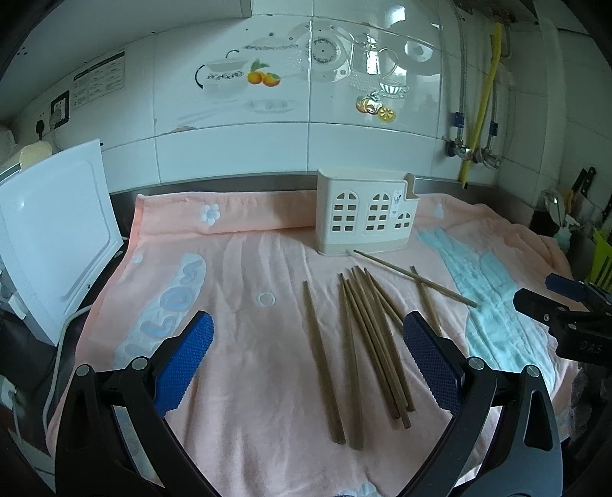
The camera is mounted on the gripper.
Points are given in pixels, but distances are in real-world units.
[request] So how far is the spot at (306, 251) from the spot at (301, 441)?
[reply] 0.317 metres
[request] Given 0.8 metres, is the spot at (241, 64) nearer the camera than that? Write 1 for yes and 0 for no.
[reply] 1
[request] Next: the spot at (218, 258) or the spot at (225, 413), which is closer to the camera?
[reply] The spot at (225, 413)
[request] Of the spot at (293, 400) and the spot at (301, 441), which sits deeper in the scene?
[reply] The spot at (293, 400)
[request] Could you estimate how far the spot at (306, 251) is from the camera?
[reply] 0.428 metres
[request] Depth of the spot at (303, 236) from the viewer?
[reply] 0.477 metres
